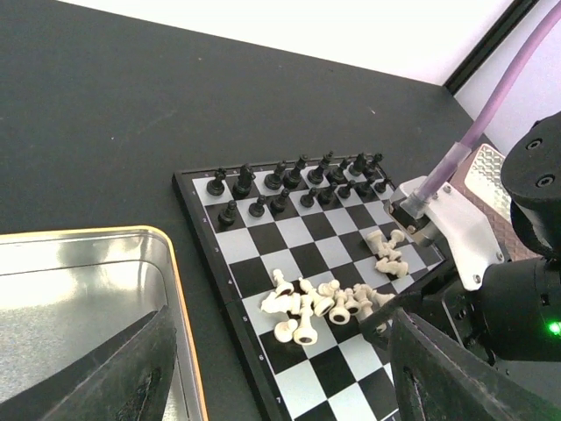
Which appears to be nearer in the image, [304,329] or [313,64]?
[304,329]

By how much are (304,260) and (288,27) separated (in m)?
0.477

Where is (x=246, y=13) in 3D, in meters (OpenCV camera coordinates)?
(-0.059, -0.335, 0.573)

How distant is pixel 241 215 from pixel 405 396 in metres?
0.261

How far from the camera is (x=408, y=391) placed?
8.2 centimetres

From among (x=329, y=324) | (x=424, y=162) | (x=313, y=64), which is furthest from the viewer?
(x=313, y=64)

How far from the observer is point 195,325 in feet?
0.881

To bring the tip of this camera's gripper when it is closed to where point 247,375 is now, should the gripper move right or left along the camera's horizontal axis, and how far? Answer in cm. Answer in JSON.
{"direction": "left", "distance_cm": 2.7}

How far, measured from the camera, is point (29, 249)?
0.726 ft

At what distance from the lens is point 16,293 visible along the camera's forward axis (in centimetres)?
23.5

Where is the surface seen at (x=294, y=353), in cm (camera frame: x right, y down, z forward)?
(1.0, 11.0, 27.0)

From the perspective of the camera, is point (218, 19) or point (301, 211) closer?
point (301, 211)

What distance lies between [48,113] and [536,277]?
420 mm

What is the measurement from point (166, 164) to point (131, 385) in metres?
0.308

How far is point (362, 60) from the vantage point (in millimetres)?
726

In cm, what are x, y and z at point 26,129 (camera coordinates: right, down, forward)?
(-23.8, -7.8, 31.7)

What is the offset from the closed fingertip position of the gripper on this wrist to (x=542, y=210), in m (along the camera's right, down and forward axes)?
(0.096, -0.034, 0.031)

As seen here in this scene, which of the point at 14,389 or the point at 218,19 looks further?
the point at 218,19

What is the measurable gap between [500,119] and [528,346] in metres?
0.732

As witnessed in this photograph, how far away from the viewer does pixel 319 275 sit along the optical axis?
1.061 ft

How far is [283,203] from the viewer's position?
351 mm

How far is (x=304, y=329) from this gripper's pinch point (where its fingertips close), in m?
0.182

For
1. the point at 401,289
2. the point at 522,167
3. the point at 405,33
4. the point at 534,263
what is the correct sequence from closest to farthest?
1. the point at 522,167
2. the point at 534,263
3. the point at 401,289
4. the point at 405,33

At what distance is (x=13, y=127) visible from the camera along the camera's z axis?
1.027ft

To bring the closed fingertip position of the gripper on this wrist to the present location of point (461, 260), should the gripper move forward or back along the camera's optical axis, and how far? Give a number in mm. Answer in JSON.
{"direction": "forward", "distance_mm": 106}

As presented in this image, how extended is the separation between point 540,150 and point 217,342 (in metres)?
0.238

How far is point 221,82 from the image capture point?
0.478 meters
